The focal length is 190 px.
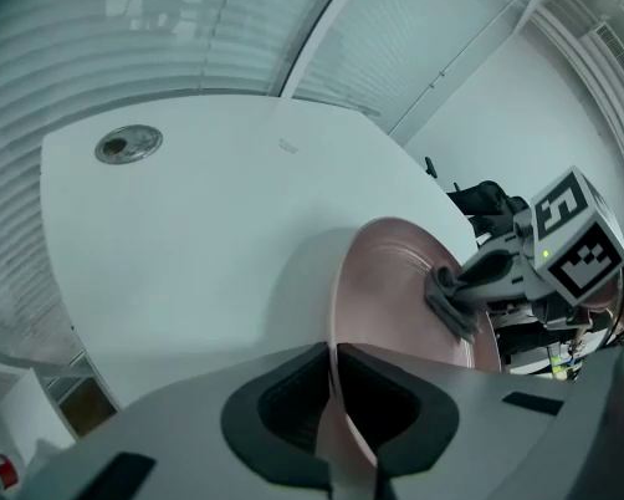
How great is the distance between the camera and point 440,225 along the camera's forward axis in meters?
0.346

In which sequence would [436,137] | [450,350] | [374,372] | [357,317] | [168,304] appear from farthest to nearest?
[436,137] > [450,350] > [357,317] > [168,304] > [374,372]

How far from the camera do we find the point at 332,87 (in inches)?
15.96

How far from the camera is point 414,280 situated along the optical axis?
0.587 feet

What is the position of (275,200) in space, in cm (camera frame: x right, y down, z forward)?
(-3.4, -4.6, 17.2)

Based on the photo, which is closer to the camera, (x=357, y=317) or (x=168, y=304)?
(x=168, y=304)

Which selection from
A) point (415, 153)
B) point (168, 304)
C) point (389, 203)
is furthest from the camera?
point (415, 153)

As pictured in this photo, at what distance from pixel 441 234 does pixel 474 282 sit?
189mm

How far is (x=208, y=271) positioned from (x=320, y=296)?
8.2 centimetres

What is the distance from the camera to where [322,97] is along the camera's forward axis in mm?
419

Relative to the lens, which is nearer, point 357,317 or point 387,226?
point 357,317

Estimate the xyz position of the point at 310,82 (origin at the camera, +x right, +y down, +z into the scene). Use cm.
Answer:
(-1.2, -38.1, 34.6)

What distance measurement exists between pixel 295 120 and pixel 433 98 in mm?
1541

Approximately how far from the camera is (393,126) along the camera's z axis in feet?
3.337

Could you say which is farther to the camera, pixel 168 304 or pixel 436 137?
pixel 436 137

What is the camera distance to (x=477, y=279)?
183 mm

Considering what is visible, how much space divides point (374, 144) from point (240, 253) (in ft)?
1.418

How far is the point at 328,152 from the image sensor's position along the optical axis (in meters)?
0.272

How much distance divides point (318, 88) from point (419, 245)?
1.477 feet

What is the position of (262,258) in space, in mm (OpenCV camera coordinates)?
(-36, 6, 138)

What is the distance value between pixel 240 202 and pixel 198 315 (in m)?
0.095

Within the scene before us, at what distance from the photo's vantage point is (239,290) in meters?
0.118

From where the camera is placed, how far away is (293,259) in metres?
0.149
